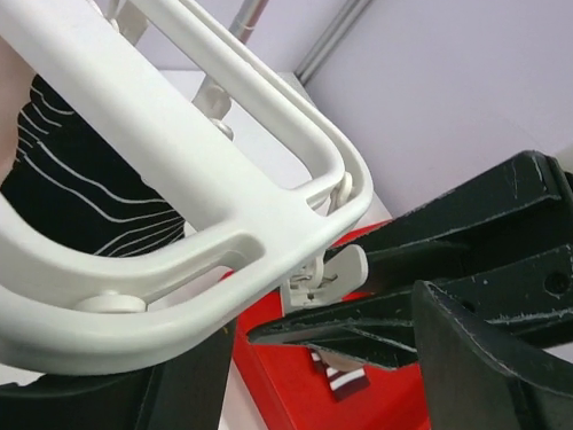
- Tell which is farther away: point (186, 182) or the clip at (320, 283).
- The clip at (320, 283).
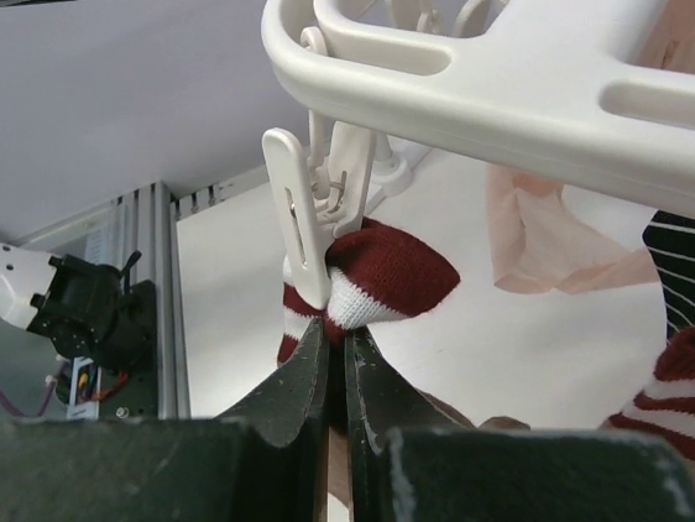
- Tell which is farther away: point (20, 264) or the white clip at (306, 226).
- Point (20, 264).
